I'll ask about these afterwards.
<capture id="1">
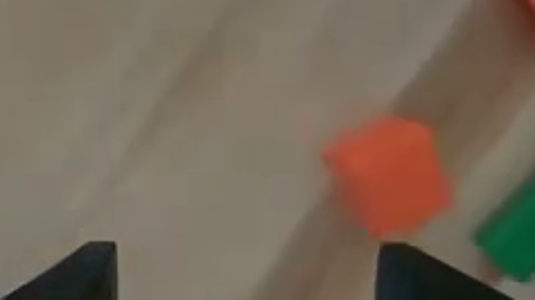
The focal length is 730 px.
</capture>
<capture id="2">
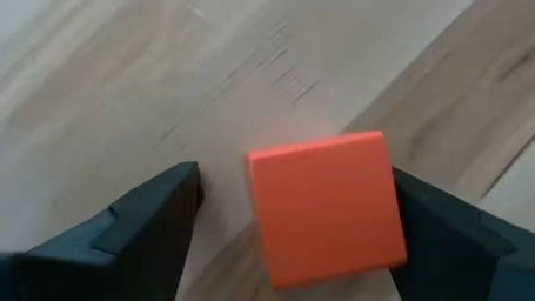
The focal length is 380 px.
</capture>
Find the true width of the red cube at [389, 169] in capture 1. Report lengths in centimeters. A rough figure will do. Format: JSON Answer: {"value_cm": 4}
